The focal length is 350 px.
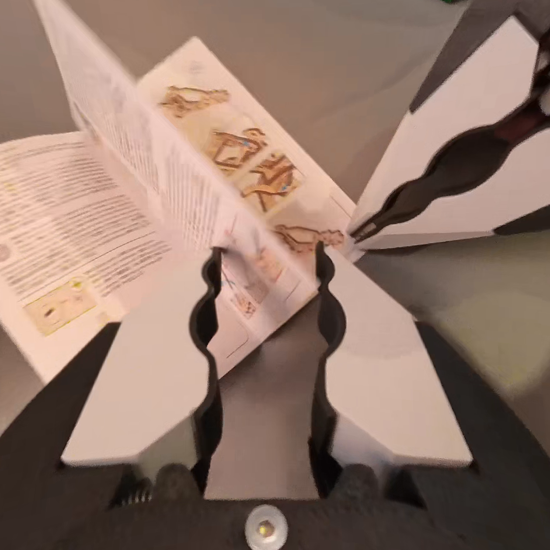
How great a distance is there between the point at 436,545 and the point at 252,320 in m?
0.113

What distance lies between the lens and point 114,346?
84 millimetres

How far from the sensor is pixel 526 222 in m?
0.135

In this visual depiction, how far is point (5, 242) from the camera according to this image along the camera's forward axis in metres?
0.153

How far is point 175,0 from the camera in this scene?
0.221 meters

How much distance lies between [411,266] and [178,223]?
12.3cm

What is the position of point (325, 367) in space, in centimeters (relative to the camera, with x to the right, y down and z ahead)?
(1.2, 2.1, 7.9)

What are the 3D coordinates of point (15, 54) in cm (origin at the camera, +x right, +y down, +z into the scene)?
(-15.9, -13.4, 21.9)

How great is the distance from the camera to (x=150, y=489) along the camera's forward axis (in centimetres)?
6.4

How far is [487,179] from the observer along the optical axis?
0.140m

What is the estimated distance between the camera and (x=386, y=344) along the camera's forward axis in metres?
0.086

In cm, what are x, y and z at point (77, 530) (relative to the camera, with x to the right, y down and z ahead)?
(-2.8, 3.6, 4.7)

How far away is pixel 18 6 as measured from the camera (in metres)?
0.224

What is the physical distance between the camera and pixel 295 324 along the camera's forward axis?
0.616 feet
